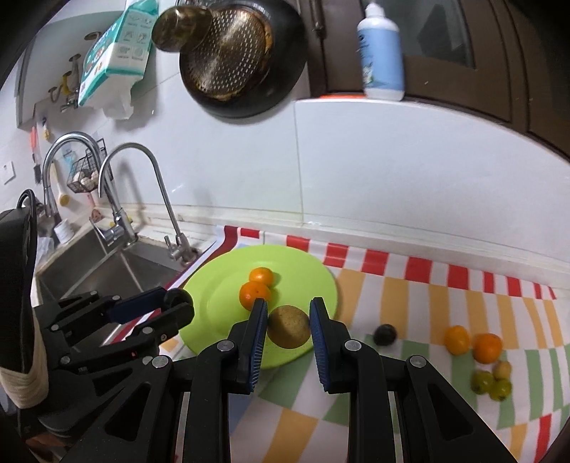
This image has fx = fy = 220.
Q1. what depth is point (239, 340) at
Measure in cm.
A1. 8 cm

Q2. Which one's further back, point (214, 211) or point (392, 268)?
A2. point (214, 211)

Q3. What distance is point (468, 309) from the camera at? Measure in cm.
A3. 23 cm

Q4. From the camera, how far is point (207, 122)? Measure in cm.
A4. 33 cm

